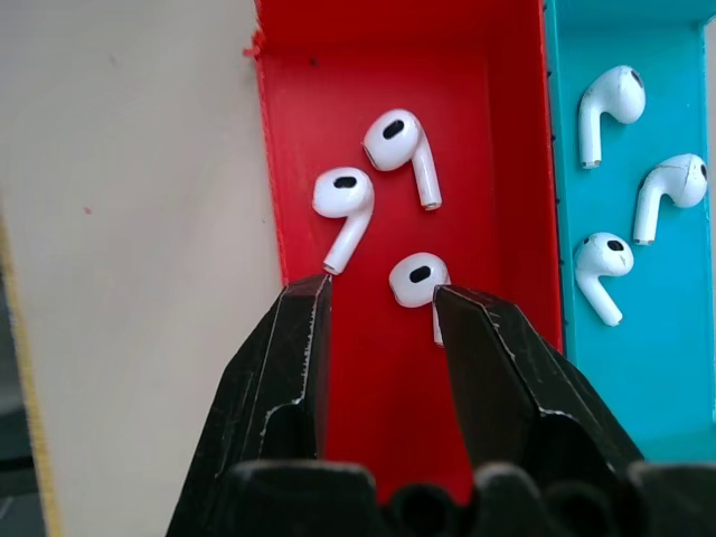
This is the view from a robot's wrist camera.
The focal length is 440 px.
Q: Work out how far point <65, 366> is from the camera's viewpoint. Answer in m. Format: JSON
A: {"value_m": 0.131}
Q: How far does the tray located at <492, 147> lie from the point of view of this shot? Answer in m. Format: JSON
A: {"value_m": 0.145}
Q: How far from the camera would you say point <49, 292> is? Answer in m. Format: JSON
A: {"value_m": 0.129}
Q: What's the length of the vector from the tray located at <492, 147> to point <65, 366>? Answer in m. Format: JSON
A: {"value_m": 0.150}
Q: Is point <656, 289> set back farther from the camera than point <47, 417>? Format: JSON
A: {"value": true}
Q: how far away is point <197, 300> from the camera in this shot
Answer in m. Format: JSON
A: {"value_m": 0.134}
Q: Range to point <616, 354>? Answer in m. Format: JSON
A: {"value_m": 0.155}
